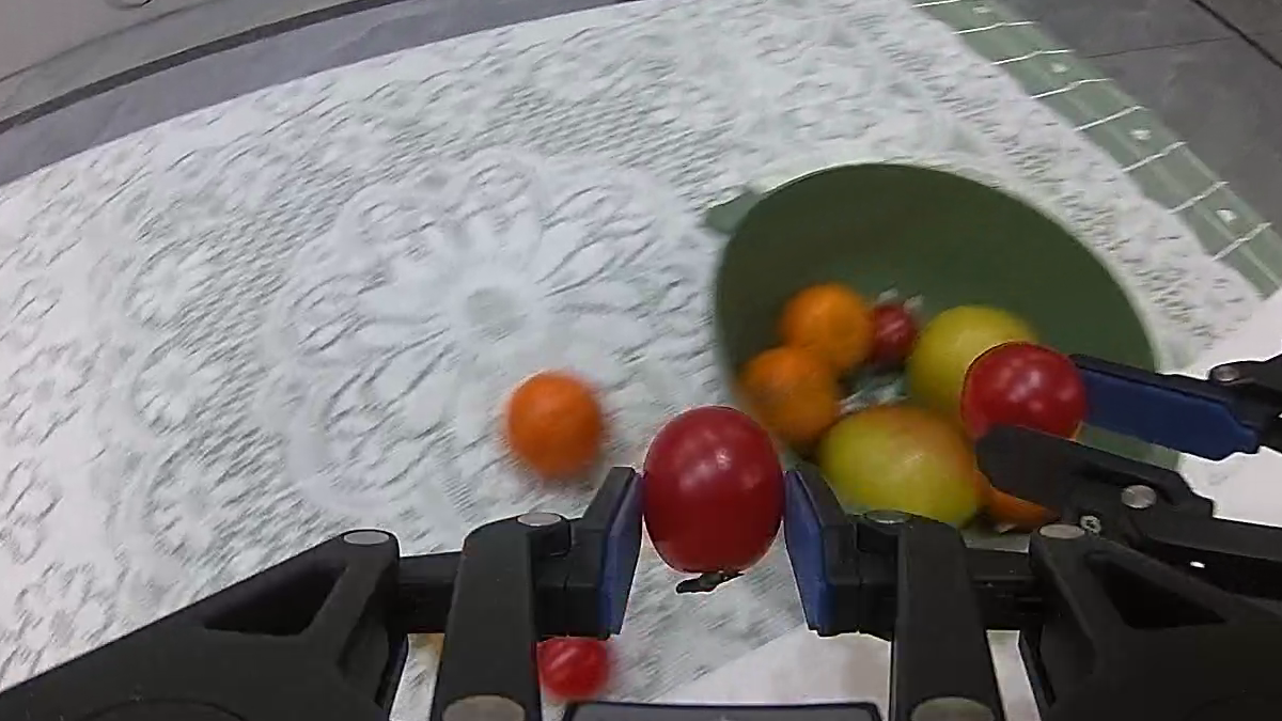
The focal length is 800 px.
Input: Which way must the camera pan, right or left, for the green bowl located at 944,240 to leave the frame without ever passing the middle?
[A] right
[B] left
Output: B
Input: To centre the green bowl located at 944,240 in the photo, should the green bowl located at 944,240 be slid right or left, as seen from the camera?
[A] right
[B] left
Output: B
